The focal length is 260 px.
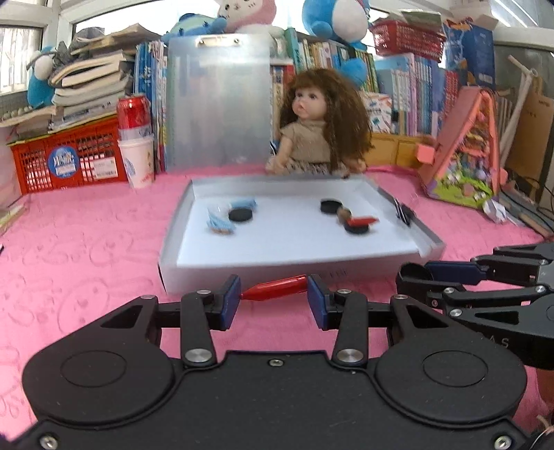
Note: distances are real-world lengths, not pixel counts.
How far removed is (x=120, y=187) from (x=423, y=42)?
841mm

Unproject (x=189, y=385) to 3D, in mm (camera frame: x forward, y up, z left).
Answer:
(48, -39, 20)

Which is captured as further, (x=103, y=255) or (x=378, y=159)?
(x=378, y=159)

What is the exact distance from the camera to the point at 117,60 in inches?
14.81

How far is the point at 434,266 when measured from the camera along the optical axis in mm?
185

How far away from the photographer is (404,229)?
32.7cm

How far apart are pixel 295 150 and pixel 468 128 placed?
347 mm

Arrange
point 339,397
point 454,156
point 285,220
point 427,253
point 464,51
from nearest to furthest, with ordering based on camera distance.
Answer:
point 339,397, point 427,253, point 285,220, point 454,156, point 464,51

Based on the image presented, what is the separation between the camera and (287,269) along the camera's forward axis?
0.216 metres

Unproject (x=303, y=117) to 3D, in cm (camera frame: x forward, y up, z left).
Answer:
(44.8, 18.6, -5.0)

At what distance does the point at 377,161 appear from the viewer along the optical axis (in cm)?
59.6

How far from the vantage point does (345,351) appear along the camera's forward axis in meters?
0.062

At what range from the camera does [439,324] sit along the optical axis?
0.071m

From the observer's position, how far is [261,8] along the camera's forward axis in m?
0.474

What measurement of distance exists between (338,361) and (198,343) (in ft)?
0.126

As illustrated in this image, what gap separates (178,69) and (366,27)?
1.649 ft

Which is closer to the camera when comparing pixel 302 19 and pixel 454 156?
pixel 454 156

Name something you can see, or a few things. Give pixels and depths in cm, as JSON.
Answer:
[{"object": "pink cloth", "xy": [87, 242], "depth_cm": 28.3}]
